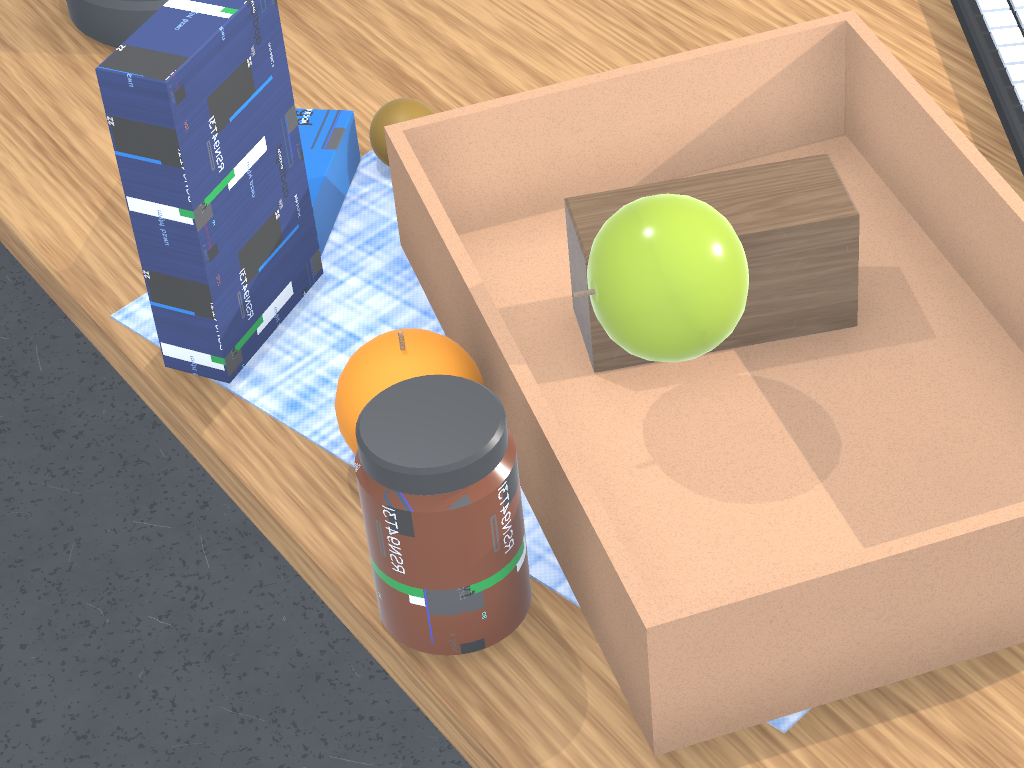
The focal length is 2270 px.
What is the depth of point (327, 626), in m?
2.091
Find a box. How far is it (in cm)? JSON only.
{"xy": [212, 178], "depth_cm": 106.8}
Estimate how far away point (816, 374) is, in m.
1.091
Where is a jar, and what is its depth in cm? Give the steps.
Pixel: (443, 514)
Edges: (421, 376), (467, 652)
Span in pixels = sqrt((467 - 421)^2 + (652 - 376)^2) = 280 px
Actual span ≈ 12.1 cm
Depth = focal length * actual span / span in pixels = 2270 * 12.1 / 280 = 98.1 cm
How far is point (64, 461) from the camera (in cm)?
230.0
